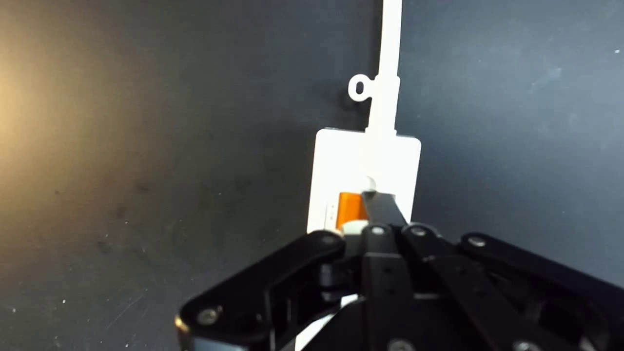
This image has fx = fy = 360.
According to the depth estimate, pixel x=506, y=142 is 196 millimeters from the camera.
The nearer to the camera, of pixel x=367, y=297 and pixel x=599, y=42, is pixel x=367, y=297.
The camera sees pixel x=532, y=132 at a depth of 193 millimeters.
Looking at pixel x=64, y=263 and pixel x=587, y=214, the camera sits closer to pixel x=587, y=214.
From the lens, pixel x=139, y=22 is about 221 millimeters away.
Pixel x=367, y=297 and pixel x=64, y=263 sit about 259 millimeters from each other.
